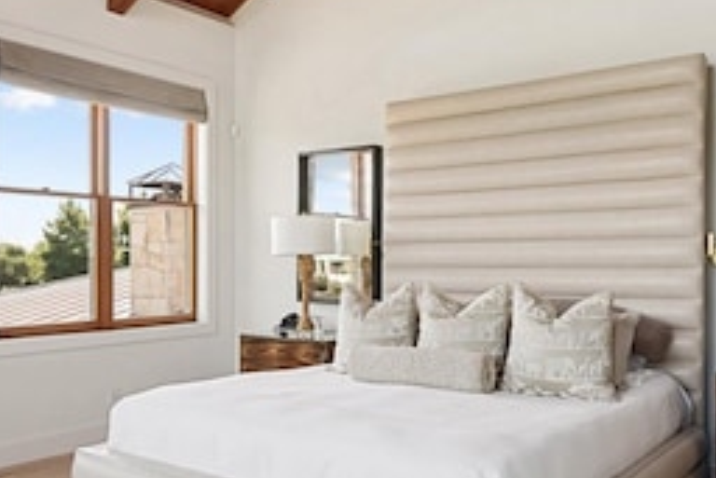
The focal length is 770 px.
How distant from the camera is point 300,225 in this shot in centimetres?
496

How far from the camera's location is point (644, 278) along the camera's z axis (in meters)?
3.89

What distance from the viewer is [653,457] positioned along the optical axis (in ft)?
10.1

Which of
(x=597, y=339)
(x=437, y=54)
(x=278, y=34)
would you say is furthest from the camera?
(x=278, y=34)

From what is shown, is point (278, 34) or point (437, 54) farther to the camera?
point (278, 34)

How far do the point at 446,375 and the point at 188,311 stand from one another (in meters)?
3.07

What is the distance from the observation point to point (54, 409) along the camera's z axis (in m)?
5.05

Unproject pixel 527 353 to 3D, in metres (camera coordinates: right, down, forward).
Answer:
(0.79, 0.53, 3.46)

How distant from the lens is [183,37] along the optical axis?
591 cm

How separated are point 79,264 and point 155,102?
1.25 m

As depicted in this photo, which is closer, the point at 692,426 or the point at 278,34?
the point at 692,426

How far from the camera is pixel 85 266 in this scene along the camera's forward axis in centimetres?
543

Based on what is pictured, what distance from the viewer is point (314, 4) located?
19.0 ft

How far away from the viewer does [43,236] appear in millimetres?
5200

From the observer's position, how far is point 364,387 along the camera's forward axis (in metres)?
3.55

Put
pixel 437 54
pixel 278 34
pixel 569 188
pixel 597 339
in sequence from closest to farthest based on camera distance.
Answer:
pixel 597 339, pixel 569 188, pixel 437 54, pixel 278 34

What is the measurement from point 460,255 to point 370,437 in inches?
89.6

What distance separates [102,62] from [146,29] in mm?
478

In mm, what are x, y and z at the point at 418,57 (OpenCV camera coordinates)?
(419, -1189, 5147)

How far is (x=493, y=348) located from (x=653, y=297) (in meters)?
0.90

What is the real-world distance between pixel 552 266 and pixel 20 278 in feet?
10.9

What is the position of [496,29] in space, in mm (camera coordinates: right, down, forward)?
(875, -1285, 4785)

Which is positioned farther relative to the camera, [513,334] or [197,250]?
[197,250]
